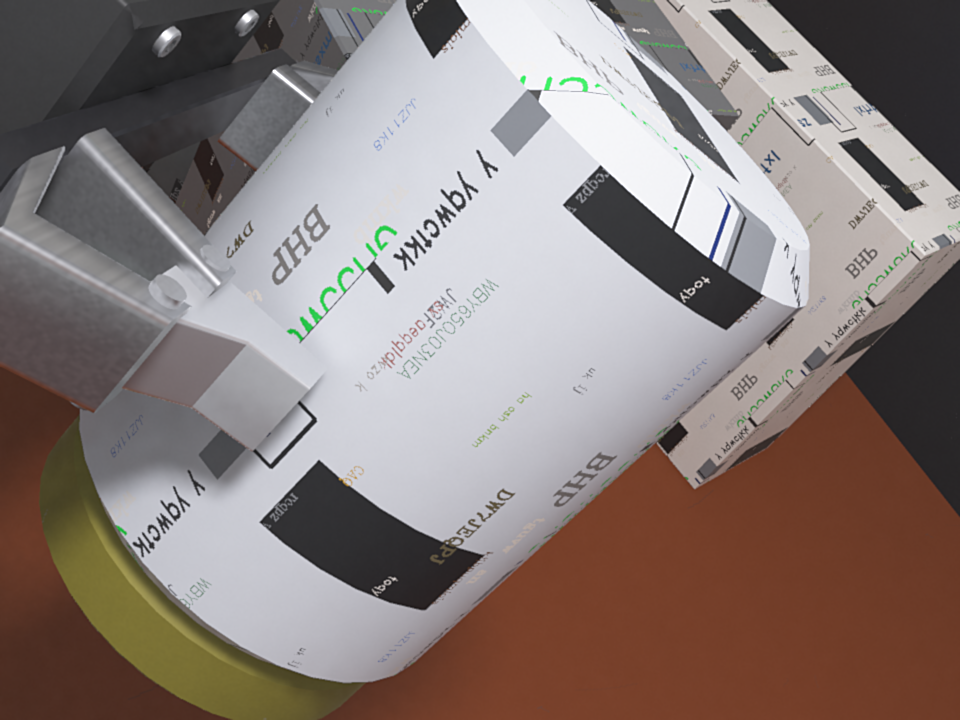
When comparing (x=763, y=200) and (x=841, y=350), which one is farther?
(x=841, y=350)

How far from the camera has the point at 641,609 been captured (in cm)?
51.7

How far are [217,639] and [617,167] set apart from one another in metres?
0.100

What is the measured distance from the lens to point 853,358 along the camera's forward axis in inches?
22.36

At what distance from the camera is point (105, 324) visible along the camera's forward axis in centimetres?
15.2

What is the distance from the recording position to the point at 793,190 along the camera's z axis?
50.7 cm

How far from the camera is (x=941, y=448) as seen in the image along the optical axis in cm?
84.0

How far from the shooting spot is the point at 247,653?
206mm

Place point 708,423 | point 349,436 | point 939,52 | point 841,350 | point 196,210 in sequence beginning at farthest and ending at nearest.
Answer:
point 939,52 → point 708,423 → point 841,350 → point 196,210 → point 349,436

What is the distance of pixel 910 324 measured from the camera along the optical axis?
0.844 meters

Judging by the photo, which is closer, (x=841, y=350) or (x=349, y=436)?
(x=349, y=436)

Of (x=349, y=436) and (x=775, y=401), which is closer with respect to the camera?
(x=349, y=436)

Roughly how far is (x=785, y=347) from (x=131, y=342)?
0.410 m

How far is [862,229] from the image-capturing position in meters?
0.491

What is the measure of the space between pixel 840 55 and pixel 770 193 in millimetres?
698

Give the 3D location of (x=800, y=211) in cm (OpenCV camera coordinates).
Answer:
(12.8, -5.9, 50.7)

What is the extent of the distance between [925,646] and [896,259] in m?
0.201

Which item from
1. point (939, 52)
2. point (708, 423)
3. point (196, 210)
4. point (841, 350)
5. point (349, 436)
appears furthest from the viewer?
point (939, 52)

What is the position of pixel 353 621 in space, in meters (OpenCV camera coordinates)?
(-0.020, 0.041, 0.198)

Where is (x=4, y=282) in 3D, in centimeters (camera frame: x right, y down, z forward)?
(-5.5, -0.9, 14.7)

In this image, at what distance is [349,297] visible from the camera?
0.177 metres

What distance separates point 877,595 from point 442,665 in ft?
0.785

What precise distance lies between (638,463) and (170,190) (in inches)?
9.34
